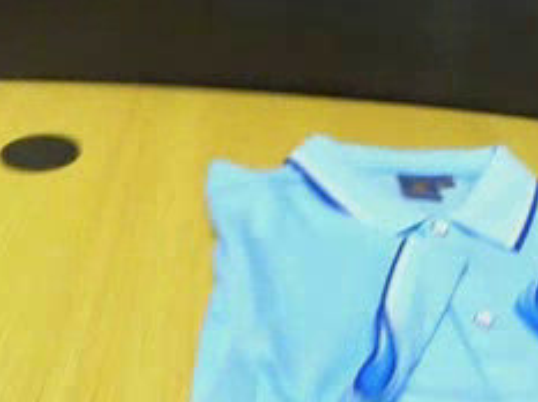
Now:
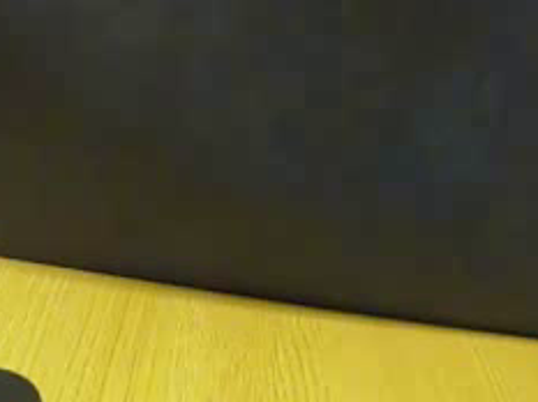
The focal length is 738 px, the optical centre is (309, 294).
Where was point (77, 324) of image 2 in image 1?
[110, 113]
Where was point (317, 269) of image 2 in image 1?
[285, 66]
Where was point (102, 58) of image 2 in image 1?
out of view
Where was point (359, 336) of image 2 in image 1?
[322, 111]
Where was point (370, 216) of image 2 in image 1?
[318, 21]
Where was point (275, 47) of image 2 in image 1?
out of view
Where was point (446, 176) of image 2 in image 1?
out of view
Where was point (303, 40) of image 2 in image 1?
out of view
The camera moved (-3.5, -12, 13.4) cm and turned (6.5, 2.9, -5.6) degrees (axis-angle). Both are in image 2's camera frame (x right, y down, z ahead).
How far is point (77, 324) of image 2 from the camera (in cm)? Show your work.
Same point in image 1: (110, 113)
Lens distortion: too large to triangulate
Depth ≈ 36.8 cm
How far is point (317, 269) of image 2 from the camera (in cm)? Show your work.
Same point in image 1: (285, 66)
Lens distortion: too large to triangulate
Depth ≈ 42.4 cm
